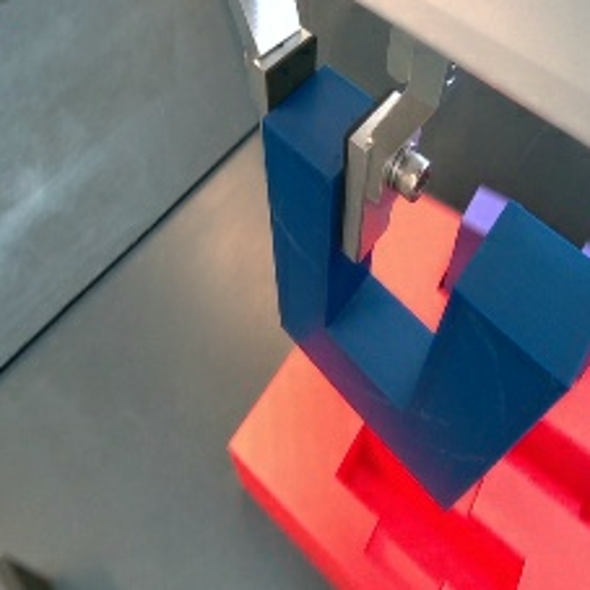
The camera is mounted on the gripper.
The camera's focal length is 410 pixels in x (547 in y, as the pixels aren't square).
Q1. Quick one: depth of pixel 152,154 in cm? Digits only.
A1. 43.7

Q2. What's the distance between pixel 346,198 and pixel 432,489 in cm? Digits only.
A2. 11.6

Q3. Depth-wise, pixel 570,531 or pixel 346,198: which comes first?
A3. pixel 346,198

Q4. Compared with pixel 484,443, is pixel 562,469 closer to the camera?
A4. Nope.

Q5. From the camera's point of view, which is nearer: pixel 432,489 or pixel 258,279?
A5. pixel 432,489

Q6. How far apart, point to point, are pixel 562,469 and pixel 152,154 in cm? Digits only.
A6. 42.5

Q7. Distance between pixel 484,443 and pixel 258,279 please
[cm] Digits only.
A7. 28.1

